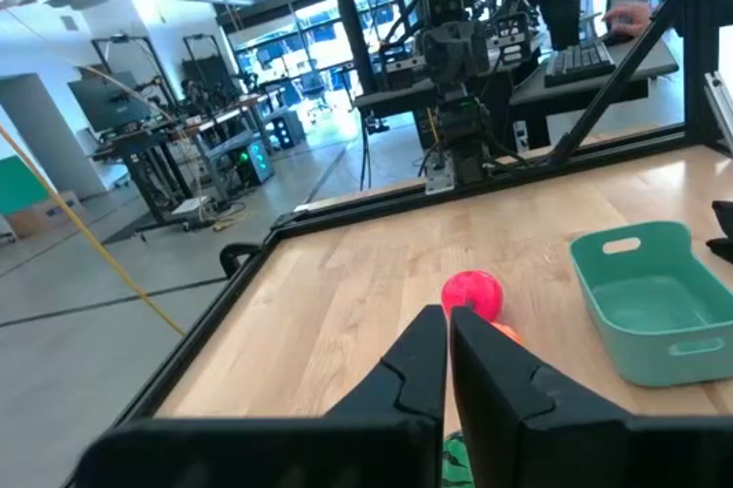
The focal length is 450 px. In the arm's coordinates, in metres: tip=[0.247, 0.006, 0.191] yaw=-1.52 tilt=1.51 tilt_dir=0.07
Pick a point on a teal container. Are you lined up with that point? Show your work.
Teal container: pixel (706, 338)
Where the gripper would land if it went straight down: below the picture
Offset right in the picture ~ 0.152 m
Offset up in the picture ~ 0.157 m
Picture right, in the arm's axes = (cos(yaw), sin(yaw)) = (cos(-1.52), sin(-1.52)) = (0.051, -0.999)
Picture up, in the arm's axes = (-sin(yaw), cos(yaw)) = (0.999, 0.051)
Move = offset right * picture right + offset up * picture up = 0.152 * (0.051, -0.999) + 0.157 * (0.999, 0.051) = (0.165, -0.144) m
New position = tip + move = (0.247, 0.006) + (0.165, -0.144) = (0.412, -0.138) m
Length of the move = sqrt(0.165**2 + (-0.144)**2) = 0.219 m
Lined up (within 0.02 m)? 0.219 >= 0.02, so no
